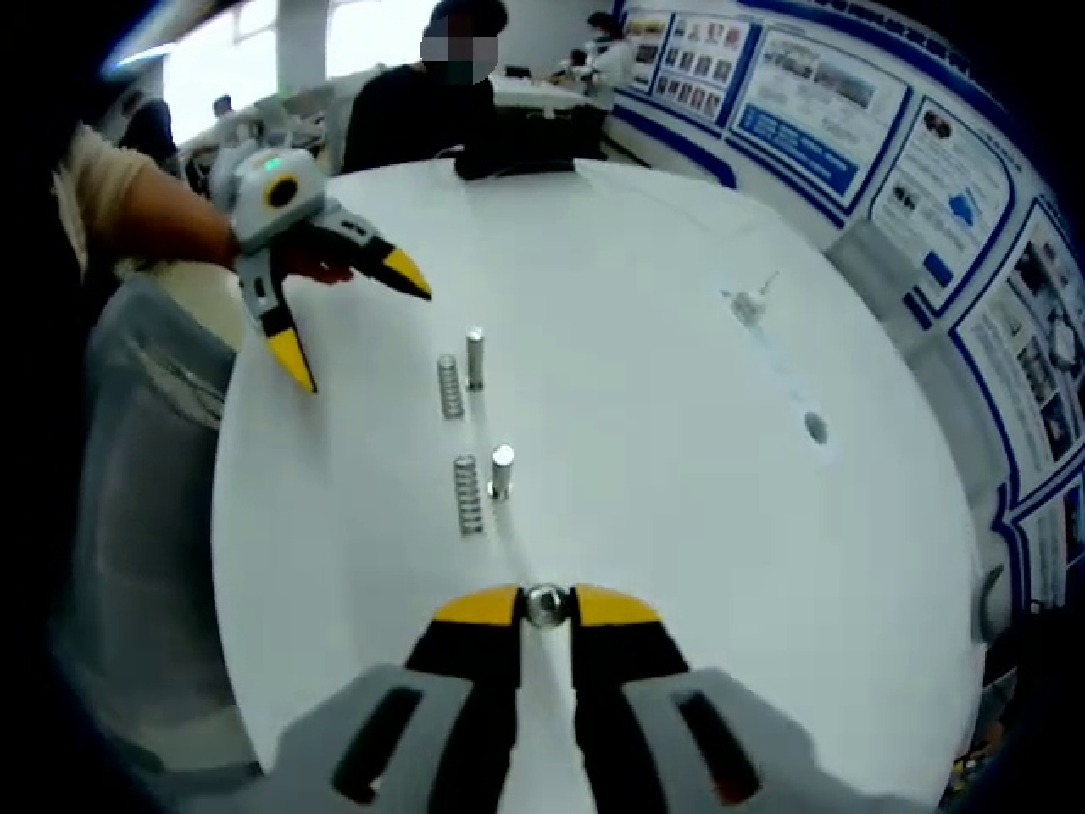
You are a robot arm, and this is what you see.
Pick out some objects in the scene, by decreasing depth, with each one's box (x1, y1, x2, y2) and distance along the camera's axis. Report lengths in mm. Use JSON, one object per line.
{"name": "metal spring", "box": [437, 354, 465, 419], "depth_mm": 265}
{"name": "metal spring", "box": [454, 454, 483, 536], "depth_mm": 230}

